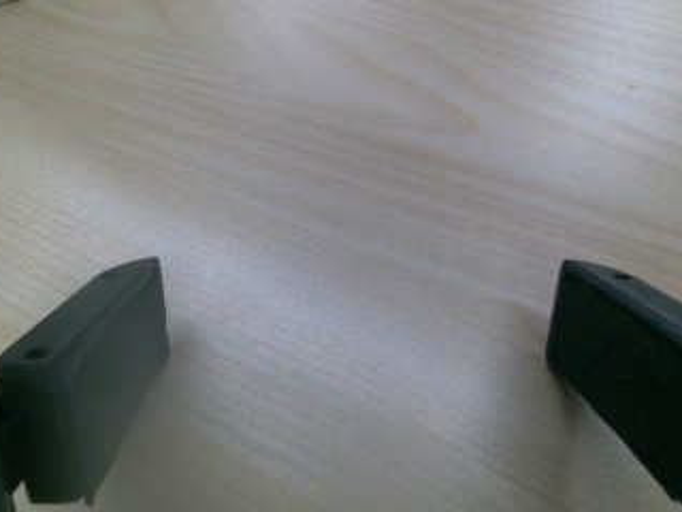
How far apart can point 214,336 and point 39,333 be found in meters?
0.043

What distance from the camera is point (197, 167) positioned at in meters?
0.123

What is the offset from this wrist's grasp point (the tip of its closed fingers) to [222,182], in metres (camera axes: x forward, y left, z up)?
(0.008, 0.034, 0.026)

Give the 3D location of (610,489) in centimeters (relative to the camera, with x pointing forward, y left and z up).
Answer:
(9.1, -5.2, -4.5)

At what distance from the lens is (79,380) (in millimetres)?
59

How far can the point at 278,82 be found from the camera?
139 mm

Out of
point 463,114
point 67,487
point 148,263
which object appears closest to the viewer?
point 67,487

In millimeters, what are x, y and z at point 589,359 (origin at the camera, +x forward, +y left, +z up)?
(79, -41, -17)

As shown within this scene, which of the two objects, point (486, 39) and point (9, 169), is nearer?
point (9, 169)

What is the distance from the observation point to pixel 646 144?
0.134 metres

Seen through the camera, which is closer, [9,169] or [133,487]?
[133,487]

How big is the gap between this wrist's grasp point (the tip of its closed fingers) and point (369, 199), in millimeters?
23

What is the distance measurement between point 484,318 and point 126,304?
0.075m

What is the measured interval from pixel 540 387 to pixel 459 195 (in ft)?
0.165

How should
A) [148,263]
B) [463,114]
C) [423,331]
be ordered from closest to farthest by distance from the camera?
[148,263] → [423,331] → [463,114]

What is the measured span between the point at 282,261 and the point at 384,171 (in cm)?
3.8

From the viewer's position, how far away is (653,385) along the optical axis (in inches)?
2.68

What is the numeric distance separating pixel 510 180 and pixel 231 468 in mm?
97

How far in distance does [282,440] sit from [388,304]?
0.123ft

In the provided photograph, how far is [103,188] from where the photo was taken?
0.119 meters

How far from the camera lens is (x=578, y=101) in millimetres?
140

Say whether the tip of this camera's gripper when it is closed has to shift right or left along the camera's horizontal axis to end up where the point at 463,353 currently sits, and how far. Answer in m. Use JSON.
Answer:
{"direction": "right", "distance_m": 0.024}

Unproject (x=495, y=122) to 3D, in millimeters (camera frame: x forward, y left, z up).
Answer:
(135, -44, 38)

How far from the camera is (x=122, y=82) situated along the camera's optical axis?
0.449 feet

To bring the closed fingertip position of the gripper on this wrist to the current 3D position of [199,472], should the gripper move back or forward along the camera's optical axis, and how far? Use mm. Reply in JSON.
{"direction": "back", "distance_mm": 24}

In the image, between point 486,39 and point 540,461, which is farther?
point 486,39

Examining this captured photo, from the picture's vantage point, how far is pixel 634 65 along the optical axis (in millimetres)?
149
